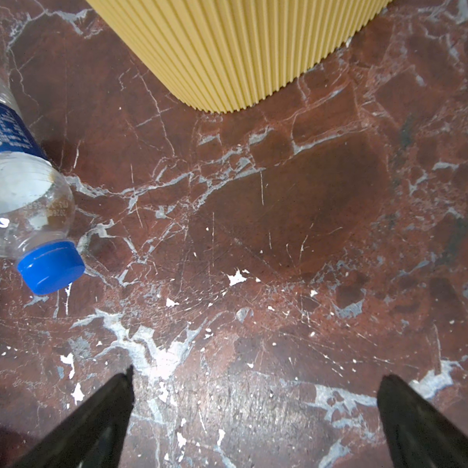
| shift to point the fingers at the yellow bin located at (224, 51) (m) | 0.011 left, 0.105 up |
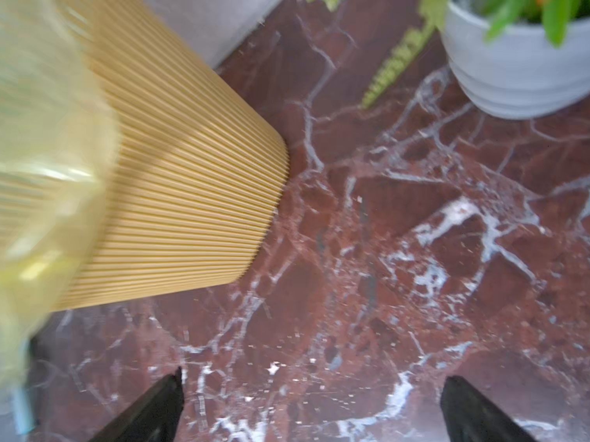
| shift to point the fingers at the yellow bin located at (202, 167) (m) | 0.080 left, 0.040 up |
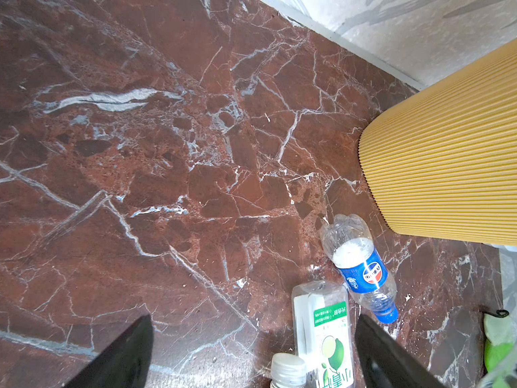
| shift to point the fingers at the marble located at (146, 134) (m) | 0.110 left, 0.039 up |
